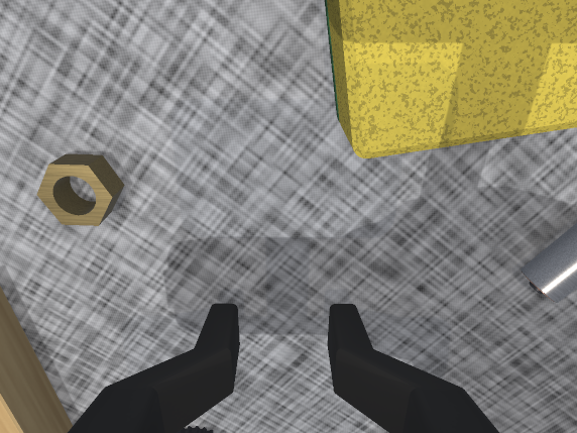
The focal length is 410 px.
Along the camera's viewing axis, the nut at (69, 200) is 12 centimetres out.
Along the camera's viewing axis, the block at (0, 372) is 14 centimetres out.
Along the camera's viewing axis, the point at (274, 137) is 12 centimetres out.
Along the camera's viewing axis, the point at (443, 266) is 14 centimetres out.
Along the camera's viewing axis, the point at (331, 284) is 14 centimetres out.
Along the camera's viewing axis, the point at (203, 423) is 17 centimetres out.
